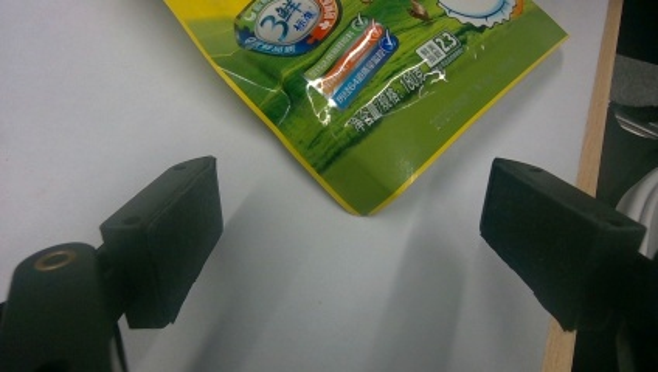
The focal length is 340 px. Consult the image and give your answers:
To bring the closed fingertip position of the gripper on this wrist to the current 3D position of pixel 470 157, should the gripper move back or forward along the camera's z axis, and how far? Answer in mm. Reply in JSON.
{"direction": "forward", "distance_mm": 20}

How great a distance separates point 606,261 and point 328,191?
0.073 metres

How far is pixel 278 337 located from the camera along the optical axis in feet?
0.303

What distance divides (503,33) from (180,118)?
0.129 meters

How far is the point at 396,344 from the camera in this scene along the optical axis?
0.095m

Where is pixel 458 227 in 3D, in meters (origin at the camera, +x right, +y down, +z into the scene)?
(0.045, 0.014, 0.116)

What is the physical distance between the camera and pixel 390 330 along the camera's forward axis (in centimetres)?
9.7

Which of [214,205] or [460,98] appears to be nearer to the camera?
[214,205]

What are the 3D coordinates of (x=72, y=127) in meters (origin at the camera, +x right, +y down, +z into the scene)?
(-0.089, -0.020, 0.116)

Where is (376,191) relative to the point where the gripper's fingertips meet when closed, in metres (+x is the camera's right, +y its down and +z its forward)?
(0.005, 0.000, -0.002)

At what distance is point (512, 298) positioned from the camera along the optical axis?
0.348 feet

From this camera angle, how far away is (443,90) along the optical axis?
118 millimetres

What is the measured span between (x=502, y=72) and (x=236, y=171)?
0.347 ft

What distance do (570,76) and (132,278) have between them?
0.645ft

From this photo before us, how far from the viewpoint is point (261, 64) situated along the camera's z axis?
119 millimetres

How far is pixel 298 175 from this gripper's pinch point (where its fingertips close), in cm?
2.2

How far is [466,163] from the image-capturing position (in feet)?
0.425

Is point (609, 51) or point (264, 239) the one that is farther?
point (609, 51)

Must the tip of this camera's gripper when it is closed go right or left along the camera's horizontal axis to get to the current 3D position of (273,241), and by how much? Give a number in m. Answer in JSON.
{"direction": "left", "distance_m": 0.027}

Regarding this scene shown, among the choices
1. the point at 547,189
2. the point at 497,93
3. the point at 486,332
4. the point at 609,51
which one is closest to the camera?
the point at 547,189

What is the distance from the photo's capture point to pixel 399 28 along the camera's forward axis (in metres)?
0.121

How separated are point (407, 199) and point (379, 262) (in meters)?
0.026

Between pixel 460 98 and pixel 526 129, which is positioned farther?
pixel 526 129

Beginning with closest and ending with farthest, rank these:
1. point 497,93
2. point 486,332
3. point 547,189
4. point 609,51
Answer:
point 547,189 → point 486,332 → point 497,93 → point 609,51

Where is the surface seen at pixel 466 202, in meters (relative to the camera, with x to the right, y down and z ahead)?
(0.049, 0.006, 0.121)

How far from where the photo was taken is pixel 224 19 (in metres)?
0.129

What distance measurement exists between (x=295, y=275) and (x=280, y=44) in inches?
3.23
